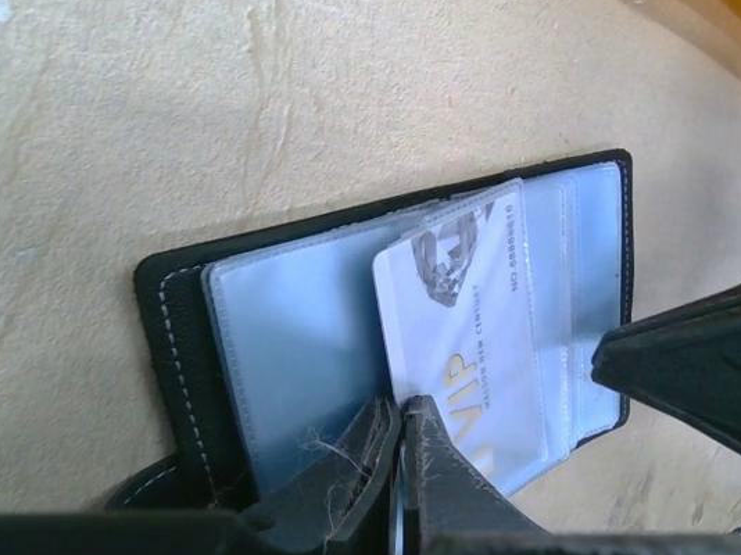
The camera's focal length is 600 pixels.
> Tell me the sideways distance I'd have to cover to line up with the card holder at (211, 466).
left: 4cm
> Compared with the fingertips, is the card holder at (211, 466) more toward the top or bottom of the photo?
bottom
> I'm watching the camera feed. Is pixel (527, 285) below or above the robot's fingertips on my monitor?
above
